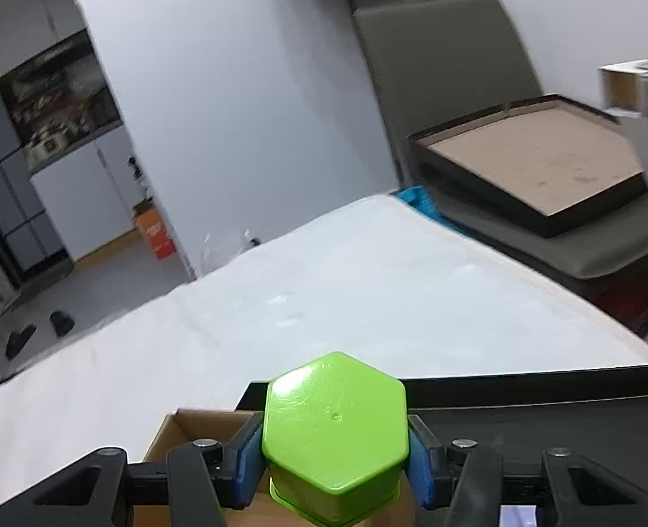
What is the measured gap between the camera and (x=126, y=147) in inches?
93.99

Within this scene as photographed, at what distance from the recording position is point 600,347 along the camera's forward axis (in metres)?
0.32

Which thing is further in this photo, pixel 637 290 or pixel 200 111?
pixel 200 111

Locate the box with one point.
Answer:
(200, 431)

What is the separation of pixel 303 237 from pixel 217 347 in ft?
0.82

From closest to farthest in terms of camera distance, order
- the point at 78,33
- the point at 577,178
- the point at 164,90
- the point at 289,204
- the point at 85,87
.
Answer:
the point at 577,178, the point at 164,90, the point at 289,204, the point at 78,33, the point at 85,87

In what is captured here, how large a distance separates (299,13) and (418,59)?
0.85 meters

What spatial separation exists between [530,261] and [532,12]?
0.63 metres

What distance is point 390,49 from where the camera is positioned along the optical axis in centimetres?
76.0

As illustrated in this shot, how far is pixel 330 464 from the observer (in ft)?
0.35

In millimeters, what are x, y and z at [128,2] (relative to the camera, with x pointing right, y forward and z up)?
(-651, 1190, 895)

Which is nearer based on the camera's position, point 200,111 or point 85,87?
point 200,111

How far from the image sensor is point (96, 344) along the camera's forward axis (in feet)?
2.08

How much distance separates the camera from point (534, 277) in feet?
1.40

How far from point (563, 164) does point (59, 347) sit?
197.6 cm

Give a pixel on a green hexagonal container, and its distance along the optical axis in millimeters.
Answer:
(336,431), 115 millimeters

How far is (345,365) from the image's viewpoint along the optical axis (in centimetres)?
13.6

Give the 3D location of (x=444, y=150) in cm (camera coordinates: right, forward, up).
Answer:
(20.7, 73.8, 20.2)

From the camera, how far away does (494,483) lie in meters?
0.07
